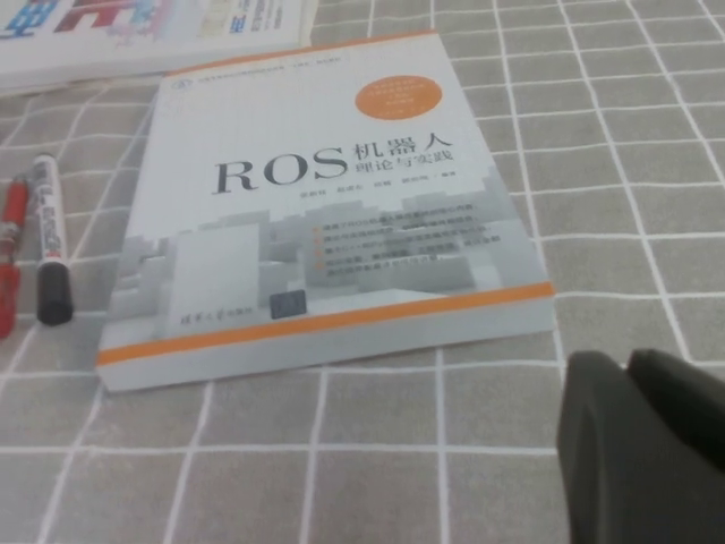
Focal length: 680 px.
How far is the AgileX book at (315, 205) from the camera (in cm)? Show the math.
Physical span ≈ 18.4 cm
Endpoints: (126, 233), (499, 179)
Span in pixels = √((499 − 126)² + (233 − 179)²) = 377 px
Distance = focal length × physical span / span in pixels = 680 × 18.4 / 377 = 33.2 cm
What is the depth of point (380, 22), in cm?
53.2
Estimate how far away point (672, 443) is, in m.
0.082
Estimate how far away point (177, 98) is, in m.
0.434
